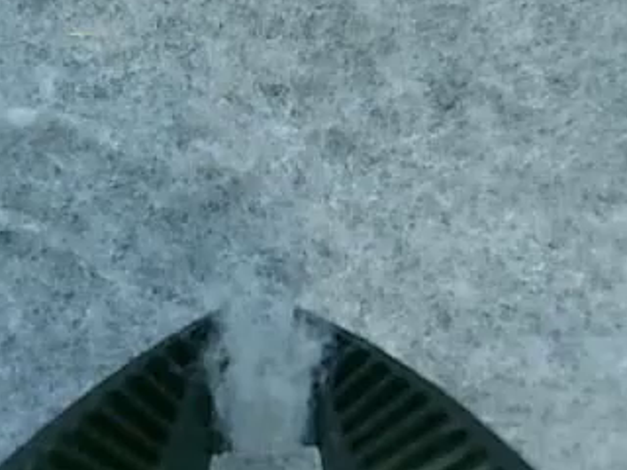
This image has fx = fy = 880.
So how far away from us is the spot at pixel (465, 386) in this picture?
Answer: It's 13.2 centimetres away.
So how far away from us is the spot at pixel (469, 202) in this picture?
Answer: It's 13.2 centimetres away.
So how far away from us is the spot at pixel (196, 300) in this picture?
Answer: It's 13.2 centimetres away.
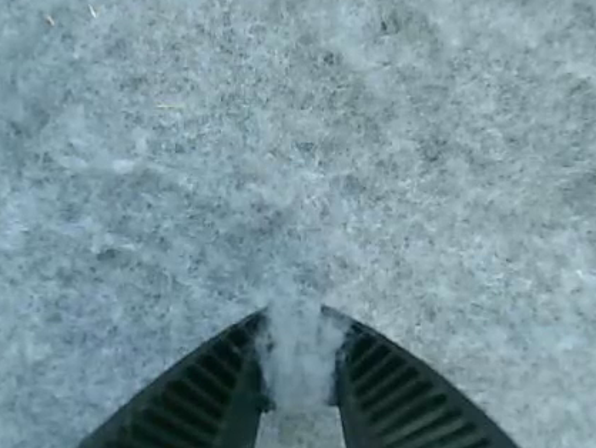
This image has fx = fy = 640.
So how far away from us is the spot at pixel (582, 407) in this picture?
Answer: It's 12.7 centimetres away.
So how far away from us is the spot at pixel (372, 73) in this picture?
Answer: It's 13.3 centimetres away.
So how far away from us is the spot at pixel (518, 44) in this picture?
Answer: It's 13.1 centimetres away.
